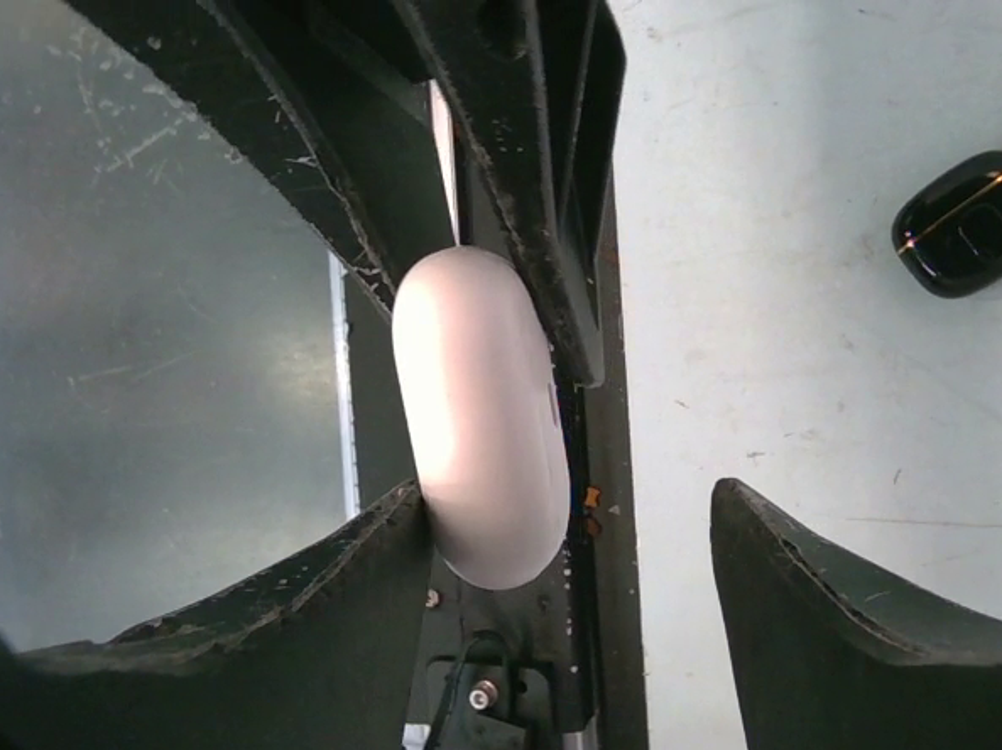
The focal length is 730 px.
the white pod at (470, 342) how wide
Report lengths in m. Digits only. 0.028
How long is the white pod at (470, 342) from one end to the other? Report lengths in m. Digits only. 0.065
Given the black pod at (972, 227) and the white pod at (470, 342), return the one closer to the camera. white pod
